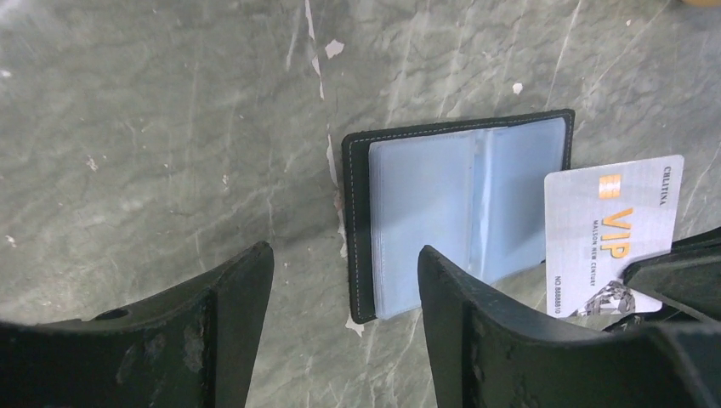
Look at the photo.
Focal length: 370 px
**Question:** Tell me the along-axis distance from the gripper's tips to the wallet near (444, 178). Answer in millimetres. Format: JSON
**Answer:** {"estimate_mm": 53}

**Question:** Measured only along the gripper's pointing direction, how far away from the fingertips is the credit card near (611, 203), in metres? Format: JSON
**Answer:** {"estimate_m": 0.023}

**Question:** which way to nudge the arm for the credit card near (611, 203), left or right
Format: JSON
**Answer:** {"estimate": "right"}

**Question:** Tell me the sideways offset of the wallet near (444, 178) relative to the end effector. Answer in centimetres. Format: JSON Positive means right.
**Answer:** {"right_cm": 5.0}

